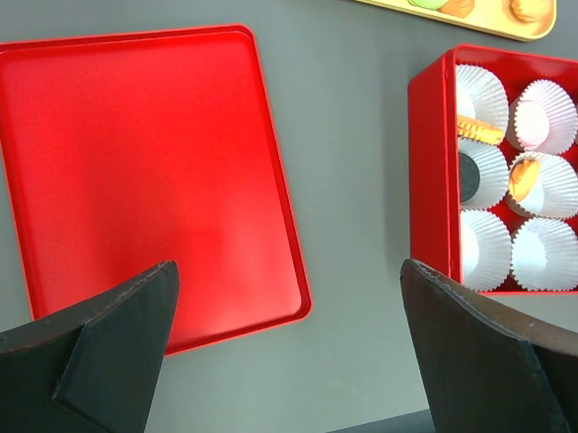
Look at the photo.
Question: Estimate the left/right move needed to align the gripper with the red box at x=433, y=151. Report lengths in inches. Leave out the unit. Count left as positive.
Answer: -5

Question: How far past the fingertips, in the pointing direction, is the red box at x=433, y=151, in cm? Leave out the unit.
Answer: 17

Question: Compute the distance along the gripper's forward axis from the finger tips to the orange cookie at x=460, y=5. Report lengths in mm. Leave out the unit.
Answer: 319

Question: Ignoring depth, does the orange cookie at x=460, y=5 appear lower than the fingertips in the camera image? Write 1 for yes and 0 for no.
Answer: 0

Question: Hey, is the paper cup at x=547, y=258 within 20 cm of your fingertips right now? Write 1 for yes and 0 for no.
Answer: 0

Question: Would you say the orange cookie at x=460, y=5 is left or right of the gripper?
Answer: right

